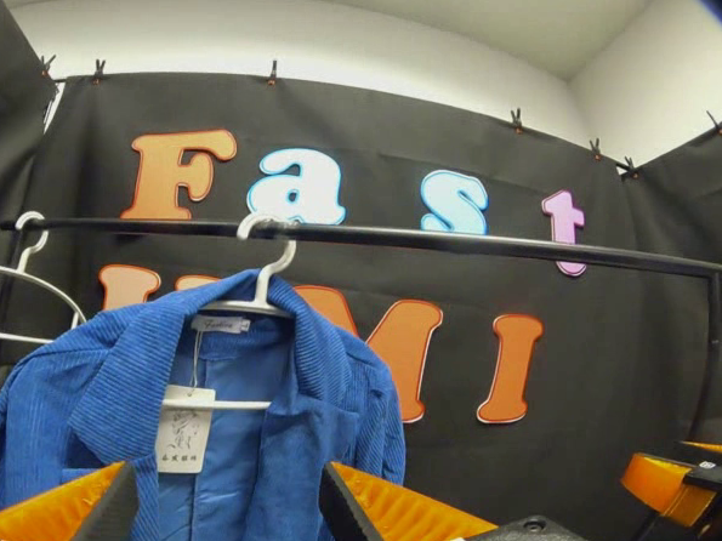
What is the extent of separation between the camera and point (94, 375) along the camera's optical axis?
217 millimetres

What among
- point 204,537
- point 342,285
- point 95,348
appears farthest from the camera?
point 342,285

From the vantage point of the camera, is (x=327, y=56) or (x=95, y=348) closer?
(x=95, y=348)

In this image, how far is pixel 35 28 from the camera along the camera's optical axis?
1099mm

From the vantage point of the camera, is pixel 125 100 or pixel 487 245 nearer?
pixel 487 245

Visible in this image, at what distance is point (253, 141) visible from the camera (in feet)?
2.86

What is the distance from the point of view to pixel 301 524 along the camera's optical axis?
0.29 metres

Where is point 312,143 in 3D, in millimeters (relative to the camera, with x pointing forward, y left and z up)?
(902, 103, 352)

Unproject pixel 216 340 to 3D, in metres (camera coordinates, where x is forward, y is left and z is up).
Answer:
(0.315, 0.123, -0.070)

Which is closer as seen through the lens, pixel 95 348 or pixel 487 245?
pixel 95 348

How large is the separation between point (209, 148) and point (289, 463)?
31.84 inches

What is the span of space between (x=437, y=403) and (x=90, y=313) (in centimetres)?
81.1

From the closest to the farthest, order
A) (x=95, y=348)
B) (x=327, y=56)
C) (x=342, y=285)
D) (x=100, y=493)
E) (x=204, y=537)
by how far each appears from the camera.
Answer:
(x=100, y=493) → (x=95, y=348) → (x=204, y=537) → (x=342, y=285) → (x=327, y=56)

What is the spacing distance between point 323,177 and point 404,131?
0.28 metres

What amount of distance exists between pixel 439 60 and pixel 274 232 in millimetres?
1797

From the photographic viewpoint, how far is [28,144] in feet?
2.18

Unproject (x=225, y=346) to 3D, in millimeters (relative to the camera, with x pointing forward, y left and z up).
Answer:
(320, 117, -77)

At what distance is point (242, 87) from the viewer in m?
0.90

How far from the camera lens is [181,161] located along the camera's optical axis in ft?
2.68

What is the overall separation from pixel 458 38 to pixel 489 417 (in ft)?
6.70

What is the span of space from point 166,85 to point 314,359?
38.26 inches

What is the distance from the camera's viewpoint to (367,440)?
0.37 meters

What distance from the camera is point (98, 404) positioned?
8.12 inches
